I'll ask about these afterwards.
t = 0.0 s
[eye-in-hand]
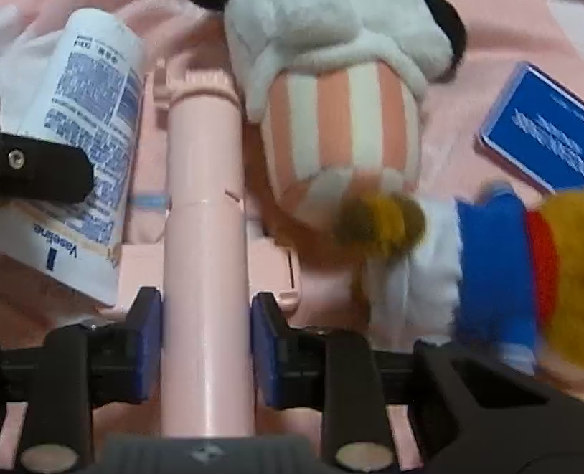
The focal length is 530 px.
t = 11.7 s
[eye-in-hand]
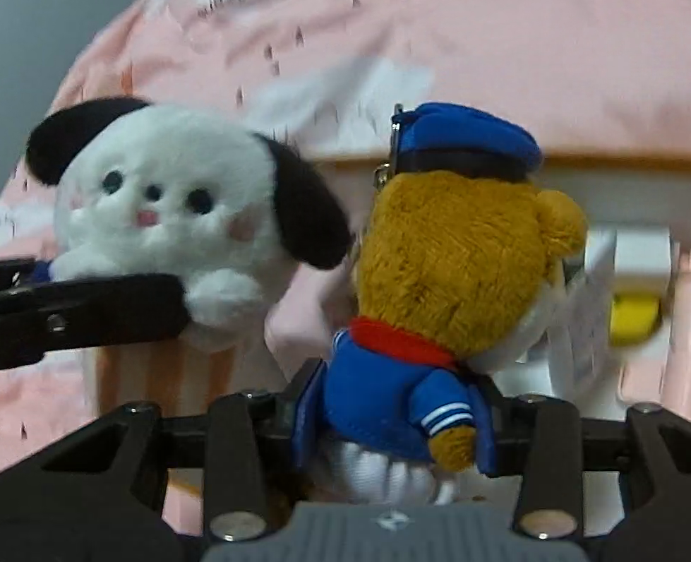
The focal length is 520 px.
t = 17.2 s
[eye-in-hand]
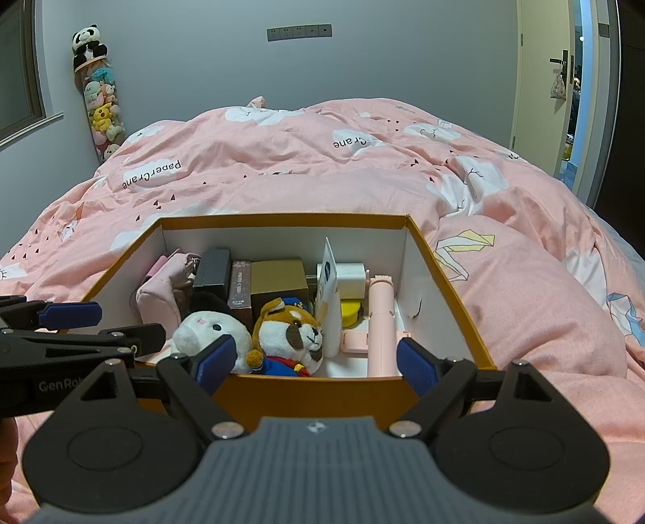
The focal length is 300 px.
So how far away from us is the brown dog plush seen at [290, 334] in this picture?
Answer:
~10.1 in.
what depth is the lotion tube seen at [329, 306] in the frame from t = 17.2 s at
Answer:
~10.7 in.
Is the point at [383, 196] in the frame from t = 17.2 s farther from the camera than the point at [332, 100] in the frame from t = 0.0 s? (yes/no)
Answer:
Yes.
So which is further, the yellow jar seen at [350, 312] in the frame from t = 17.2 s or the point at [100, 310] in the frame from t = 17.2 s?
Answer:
The yellow jar seen at [350, 312] in the frame from t = 17.2 s.
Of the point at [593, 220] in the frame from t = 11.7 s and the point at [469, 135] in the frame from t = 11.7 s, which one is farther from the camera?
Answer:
The point at [593, 220] in the frame from t = 11.7 s.
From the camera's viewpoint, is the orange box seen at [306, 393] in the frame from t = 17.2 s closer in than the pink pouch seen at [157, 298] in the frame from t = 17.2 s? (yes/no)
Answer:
Yes.
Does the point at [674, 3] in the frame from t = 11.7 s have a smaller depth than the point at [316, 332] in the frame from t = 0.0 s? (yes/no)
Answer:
No.
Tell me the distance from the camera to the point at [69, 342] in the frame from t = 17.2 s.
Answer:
~4.0 in.
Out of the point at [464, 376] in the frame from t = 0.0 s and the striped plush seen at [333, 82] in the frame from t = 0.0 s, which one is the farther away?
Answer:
The striped plush seen at [333, 82] in the frame from t = 0.0 s.
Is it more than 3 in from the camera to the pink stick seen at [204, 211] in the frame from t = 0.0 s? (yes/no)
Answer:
Yes.
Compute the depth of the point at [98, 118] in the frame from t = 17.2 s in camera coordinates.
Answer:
~62.6 in.
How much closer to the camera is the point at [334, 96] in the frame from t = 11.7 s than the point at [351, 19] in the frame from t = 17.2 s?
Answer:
39.5 in.
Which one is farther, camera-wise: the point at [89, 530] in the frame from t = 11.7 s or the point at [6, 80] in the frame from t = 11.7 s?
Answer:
The point at [6, 80] in the frame from t = 11.7 s.
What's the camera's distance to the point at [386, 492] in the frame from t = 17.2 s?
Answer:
~1.4 in.
